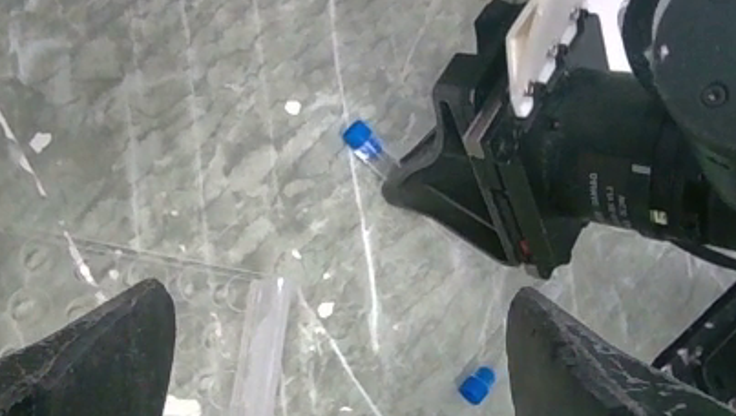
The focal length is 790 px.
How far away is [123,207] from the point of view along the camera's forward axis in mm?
324

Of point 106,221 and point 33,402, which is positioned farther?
point 106,221

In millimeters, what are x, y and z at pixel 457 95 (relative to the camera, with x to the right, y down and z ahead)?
(31, -38, 268)

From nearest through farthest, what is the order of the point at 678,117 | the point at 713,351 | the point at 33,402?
the point at 33,402 < the point at 678,117 < the point at 713,351

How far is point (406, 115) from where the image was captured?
0.397m

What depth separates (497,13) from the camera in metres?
0.287

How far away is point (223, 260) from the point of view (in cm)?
34.2

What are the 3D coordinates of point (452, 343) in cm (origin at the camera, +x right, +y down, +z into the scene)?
(4.2, 6.8, 39.4)

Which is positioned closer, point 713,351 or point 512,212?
point 512,212

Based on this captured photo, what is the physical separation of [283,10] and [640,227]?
0.638ft

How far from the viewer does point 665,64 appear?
187mm

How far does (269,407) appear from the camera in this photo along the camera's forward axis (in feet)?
1.128

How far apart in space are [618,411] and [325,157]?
0.294m

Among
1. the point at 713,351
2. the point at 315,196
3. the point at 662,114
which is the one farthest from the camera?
the point at 713,351

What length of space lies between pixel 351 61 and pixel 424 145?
0.065 m

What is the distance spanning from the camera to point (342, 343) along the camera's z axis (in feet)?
1.196

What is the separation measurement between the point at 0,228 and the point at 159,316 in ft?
0.639

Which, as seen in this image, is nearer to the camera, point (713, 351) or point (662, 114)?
point (662, 114)

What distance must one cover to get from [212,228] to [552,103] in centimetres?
15.4

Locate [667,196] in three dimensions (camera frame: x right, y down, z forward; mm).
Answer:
(98, -4, 257)

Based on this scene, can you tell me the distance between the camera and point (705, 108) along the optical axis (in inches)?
7.09

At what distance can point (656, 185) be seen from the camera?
0.258 m

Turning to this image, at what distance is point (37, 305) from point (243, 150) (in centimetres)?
10.8
